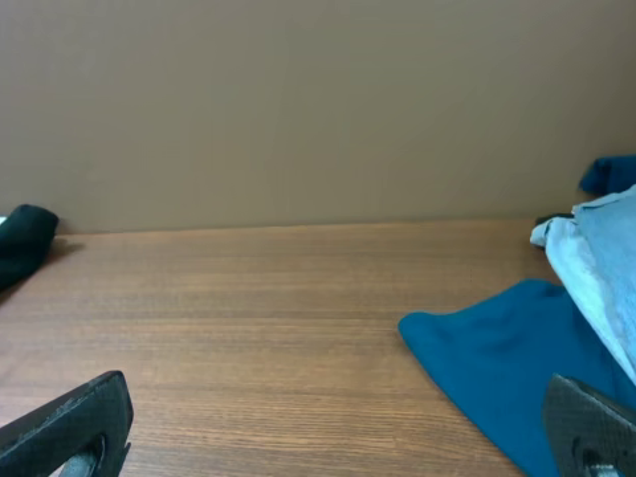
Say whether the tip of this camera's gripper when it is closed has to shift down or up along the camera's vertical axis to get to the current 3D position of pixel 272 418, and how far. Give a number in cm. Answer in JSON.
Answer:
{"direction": "down", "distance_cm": 10.1}

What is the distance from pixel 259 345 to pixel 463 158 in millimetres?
361

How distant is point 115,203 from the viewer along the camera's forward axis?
2.264 feet

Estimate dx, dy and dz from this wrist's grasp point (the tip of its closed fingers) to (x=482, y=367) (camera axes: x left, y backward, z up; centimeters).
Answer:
(-12.2, -23.1, -6.6)

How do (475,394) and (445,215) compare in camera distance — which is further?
(445,215)

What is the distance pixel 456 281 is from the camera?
461 mm

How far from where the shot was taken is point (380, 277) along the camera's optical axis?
1.596 ft

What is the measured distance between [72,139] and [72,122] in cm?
2.7

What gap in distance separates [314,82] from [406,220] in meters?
0.229

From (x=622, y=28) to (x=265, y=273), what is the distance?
501 millimetres

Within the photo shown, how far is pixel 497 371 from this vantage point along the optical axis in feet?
1.051

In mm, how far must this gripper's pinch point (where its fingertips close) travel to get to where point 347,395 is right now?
257

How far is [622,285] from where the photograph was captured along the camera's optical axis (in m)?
0.328

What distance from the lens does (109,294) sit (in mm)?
532

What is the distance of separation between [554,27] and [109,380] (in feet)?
1.854

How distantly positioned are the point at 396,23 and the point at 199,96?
0.889ft

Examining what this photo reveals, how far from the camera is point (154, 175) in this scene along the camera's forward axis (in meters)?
0.653

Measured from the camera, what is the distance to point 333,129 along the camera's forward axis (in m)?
0.574

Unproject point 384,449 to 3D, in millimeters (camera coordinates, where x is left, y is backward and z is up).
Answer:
(-45, -287, -143)

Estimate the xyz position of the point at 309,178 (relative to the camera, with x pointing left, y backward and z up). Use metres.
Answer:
(0.011, -0.615, 0.086)

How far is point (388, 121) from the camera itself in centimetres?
55.6

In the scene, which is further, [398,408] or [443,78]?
[443,78]

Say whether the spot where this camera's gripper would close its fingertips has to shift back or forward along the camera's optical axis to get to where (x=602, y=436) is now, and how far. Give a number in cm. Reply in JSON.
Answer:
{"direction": "back", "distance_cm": 2.3}

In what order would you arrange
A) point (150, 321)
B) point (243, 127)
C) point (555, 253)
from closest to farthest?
point (555, 253), point (150, 321), point (243, 127)

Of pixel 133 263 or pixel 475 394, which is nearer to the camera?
pixel 475 394

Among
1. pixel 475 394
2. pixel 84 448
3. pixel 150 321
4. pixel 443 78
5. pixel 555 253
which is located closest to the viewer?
pixel 84 448

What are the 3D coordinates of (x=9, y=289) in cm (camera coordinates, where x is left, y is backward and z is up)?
(39.6, -57.6, -6.6)
